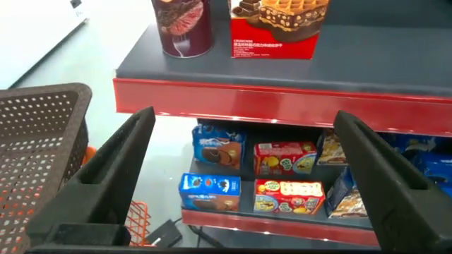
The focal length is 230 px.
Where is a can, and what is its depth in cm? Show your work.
Position in the image: (182, 15)
Edge pixels: (159, 29), (210, 25)
Apparent size = √((210 − 159)² + (29 − 25)²) = 51 px
True size ≈ 5.8 cm
Distance from the camera = focal length × true size / apparent size = 230 × 5.8 / 51 = 26.2 cm
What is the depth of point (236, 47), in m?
0.262
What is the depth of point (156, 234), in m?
0.980
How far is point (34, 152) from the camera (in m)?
0.353
